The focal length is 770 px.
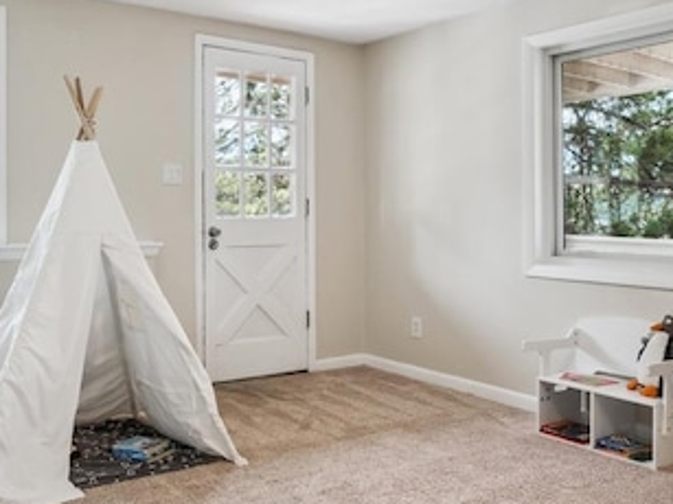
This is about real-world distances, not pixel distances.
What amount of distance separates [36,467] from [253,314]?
215 centimetres

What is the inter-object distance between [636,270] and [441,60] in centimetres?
170

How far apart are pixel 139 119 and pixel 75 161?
109 centimetres

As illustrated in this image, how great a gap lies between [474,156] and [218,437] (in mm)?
2197

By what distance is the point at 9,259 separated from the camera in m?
3.67

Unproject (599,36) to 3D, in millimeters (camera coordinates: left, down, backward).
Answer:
(-1267, -1051, -3804)

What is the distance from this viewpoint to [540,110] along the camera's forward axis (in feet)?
13.4

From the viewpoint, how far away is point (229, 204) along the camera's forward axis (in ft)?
15.2

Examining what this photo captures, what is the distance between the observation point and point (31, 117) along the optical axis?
3.80m

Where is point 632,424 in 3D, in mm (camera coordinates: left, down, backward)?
(-1317, 765, -3619)

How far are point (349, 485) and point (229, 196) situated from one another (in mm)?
2187

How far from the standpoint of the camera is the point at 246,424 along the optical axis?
3.77 metres

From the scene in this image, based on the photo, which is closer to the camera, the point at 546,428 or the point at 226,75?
the point at 546,428

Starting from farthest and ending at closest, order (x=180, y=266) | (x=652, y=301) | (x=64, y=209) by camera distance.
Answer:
(x=180, y=266) → (x=652, y=301) → (x=64, y=209)

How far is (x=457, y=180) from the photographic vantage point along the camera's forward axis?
4.54m

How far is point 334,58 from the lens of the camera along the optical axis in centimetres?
506

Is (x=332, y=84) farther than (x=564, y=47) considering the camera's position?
Yes

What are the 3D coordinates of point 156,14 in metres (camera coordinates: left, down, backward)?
(1.02, -1.35, -4.25)

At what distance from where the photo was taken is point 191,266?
448 cm

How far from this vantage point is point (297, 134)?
4.94 m

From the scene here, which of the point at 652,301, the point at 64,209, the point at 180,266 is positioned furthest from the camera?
the point at 180,266

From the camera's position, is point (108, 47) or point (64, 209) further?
point (108, 47)

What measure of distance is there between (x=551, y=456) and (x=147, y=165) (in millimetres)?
2537
